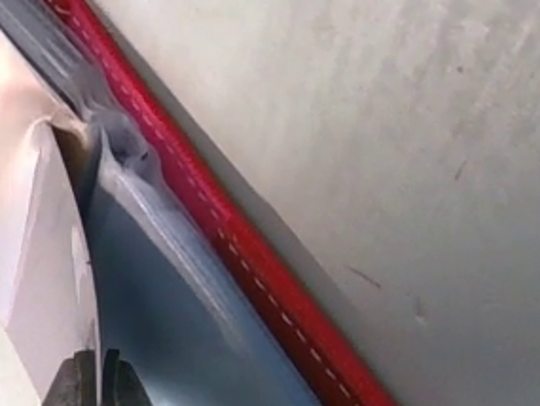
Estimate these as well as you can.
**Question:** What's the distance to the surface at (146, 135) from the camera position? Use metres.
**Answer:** 0.125 metres.

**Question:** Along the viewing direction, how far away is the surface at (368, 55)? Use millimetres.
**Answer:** It's about 91 millimetres away.

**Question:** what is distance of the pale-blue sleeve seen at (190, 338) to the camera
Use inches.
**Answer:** Somewhere near 4.9 inches.

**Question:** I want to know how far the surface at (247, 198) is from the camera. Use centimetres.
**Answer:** 11.6 centimetres or so.

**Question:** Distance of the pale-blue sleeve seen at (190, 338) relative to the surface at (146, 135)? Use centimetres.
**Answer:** It's about 3.2 centimetres.

